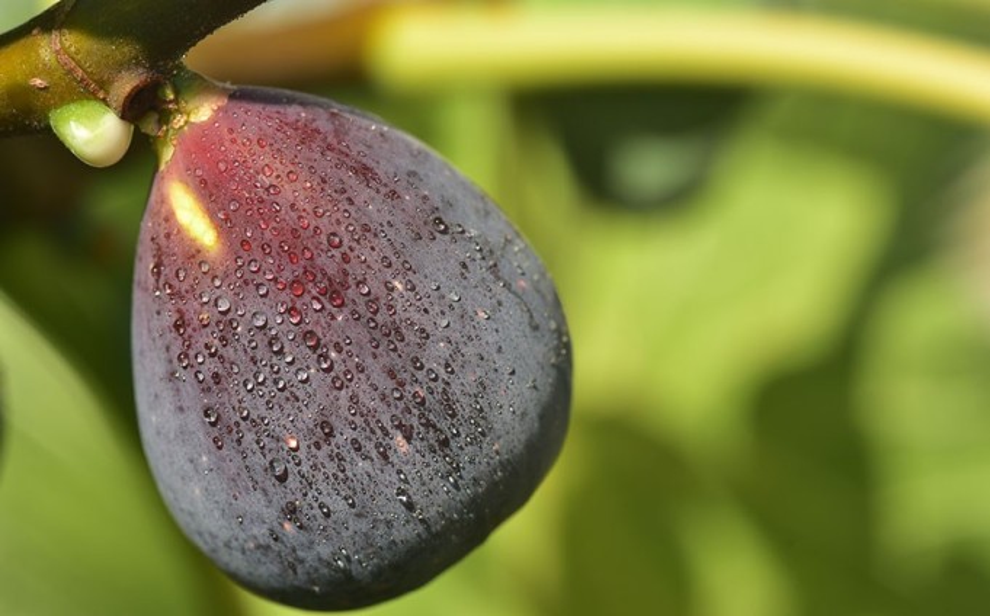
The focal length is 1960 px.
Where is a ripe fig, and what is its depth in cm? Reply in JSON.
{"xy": [337, 347], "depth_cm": 18.4}
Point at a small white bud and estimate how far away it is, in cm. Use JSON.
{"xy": [92, 132], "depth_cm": 17.5}
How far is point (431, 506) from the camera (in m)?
0.189
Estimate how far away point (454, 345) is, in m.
0.187
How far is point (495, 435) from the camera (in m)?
0.191
